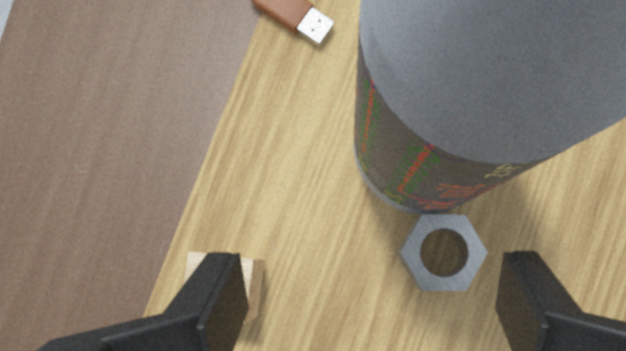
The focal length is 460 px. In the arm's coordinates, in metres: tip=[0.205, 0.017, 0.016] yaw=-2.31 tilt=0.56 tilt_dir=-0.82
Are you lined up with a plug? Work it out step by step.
Plug: pixel (289, 9)
Going straight down, the gripper lands at: (361, 274)
Error right in the image ≈ -0.032 m
Error up in the image ≈ 0.120 m
Image right, in the arm's axes = (cos(yaw), sin(yaw)) = (cos(-2.31), sin(-2.31)) = (-0.674, -0.739)
Image up, in the arm's axes = (-sin(yaw), cos(yaw)) = (0.739, -0.674)
Move = error right × image right + error up × image up = -0.032 × (-0.674, -0.739) + 0.120 × (0.739, -0.674) = (0.110, -0.057) m
New position = tip + move = (0.205, 0.017) + (0.110, -0.057) = (0.315, -0.040) m
Distance to move = √(0.110² + (-0.057)²) = 0.124 m
Lined up (within 0.02 m)? 0.124 ≥ 0.02, so no
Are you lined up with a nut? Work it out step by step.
Nut: pixel (465, 245)
Going straight down, the gripper lands at: (361, 274)
Error right in the image ≈ 0.045 m
Error up in the image ≈ 0.013 m
Image right, in the arm's axes = (cos(yaw), sin(yaw)) = (cos(-2.31), sin(-2.31)) = (-0.674, -0.739)
Image up, in the arm's axes = (-sin(yaw), cos(yaw)) = (0.739, -0.674)
Move = error right × image right + error up × image up = 0.045 × (-0.674, -0.739) + 0.013 × (0.739, -0.674) = (-0.021, -0.042) m
New position = tip + move = (0.205, 0.017) + (-0.021, -0.042) = (0.184, -0.025) m
Distance to move = √((-0.021)² + (-0.042)²) = 0.047 m
Lined up (within 0.02 m)? 0.047 ≥ 0.02, so no
